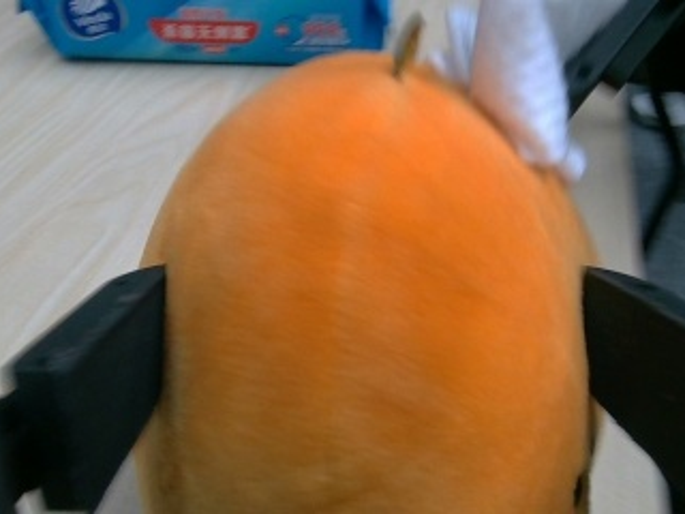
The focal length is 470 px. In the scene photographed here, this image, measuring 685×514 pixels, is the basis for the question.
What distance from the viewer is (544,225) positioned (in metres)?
0.086

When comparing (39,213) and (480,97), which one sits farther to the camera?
(39,213)

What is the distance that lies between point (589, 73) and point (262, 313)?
0.088m

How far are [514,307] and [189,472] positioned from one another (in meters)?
0.060

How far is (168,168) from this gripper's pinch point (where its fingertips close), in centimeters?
15.6

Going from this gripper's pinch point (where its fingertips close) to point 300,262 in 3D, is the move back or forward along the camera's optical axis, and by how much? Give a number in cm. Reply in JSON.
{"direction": "back", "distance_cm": 4.0}

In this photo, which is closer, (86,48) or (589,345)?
(589,345)

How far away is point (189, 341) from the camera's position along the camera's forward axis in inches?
3.12

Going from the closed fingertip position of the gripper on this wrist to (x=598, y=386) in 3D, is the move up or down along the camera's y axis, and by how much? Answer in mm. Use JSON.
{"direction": "down", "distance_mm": 17}

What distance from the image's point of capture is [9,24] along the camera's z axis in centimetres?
30.1

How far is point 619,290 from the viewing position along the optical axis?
84mm

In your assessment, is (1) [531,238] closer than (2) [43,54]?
Yes

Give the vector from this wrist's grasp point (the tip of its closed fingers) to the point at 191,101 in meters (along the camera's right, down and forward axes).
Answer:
(-0.093, -0.096, 0.148)

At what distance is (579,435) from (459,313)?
32 millimetres

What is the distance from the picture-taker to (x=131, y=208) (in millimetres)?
210

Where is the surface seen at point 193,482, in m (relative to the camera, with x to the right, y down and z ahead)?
(-0.024, 0.037, 0.075)

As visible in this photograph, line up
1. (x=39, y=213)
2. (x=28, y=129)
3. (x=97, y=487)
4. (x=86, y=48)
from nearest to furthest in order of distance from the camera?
(x=97, y=487)
(x=39, y=213)
(x=28, y=129)
(x=86, y=48)

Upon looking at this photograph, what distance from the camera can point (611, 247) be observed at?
216 mm

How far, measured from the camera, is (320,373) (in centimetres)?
7.0

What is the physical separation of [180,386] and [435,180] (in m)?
0.056

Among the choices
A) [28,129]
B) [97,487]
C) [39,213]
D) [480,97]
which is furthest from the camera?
[28,129]

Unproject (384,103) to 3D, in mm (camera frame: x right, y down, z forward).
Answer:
(8, -28, 85)

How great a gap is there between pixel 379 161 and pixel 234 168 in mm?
26

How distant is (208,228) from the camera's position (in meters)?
0.081

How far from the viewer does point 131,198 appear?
214 mm

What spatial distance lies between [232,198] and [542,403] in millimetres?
62

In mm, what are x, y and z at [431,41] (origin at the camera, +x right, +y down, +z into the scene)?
(61, -148, 320)
